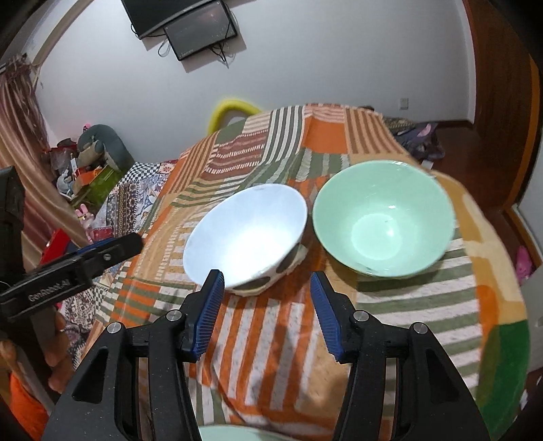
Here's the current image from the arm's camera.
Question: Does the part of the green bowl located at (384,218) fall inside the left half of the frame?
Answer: no

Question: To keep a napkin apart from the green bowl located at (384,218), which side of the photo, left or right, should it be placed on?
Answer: left

